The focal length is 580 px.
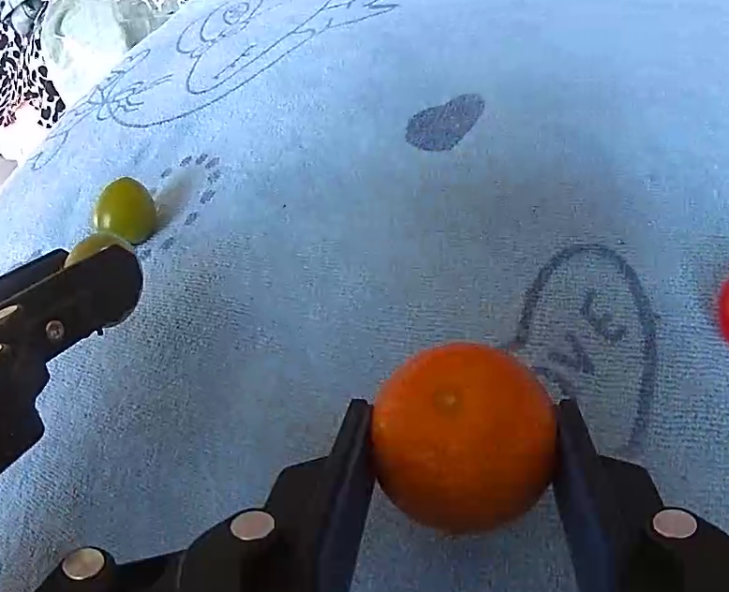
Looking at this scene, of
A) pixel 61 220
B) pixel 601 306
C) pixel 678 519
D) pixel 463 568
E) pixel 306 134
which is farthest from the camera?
pixel 61 220

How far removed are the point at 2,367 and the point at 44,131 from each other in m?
1.044

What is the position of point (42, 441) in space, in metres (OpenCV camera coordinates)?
(-0.127, 0.056, 0.195)

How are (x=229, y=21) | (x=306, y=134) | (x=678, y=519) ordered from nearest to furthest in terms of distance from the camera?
(x=678, y=519) < (x=306, y=134) < (x=229, y=21)

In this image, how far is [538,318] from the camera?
0.160 metres

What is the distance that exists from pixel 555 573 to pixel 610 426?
1.58 inches

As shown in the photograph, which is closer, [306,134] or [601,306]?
[601,306]

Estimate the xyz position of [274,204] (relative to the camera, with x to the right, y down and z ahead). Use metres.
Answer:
(-0.037, -0.036, 0.230)

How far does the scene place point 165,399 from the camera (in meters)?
0.187

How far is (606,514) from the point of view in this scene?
0.254 feet

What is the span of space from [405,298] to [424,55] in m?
0.150

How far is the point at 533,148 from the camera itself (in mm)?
204

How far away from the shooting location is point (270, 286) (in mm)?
203

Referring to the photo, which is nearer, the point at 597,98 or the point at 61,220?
the point at 597,98

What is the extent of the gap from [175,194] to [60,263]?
0.340 feet

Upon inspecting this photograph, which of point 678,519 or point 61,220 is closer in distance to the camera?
point 678,519

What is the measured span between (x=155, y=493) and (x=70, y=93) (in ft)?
3.016

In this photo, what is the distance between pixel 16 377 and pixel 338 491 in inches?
2.55

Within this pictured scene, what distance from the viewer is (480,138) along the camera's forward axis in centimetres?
21.7

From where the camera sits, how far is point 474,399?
4.08 inches

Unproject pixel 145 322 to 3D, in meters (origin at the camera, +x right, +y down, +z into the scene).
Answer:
(-0.085, 0.011, 0.213)

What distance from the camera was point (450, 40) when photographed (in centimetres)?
27.3

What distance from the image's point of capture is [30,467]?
0.619 feet
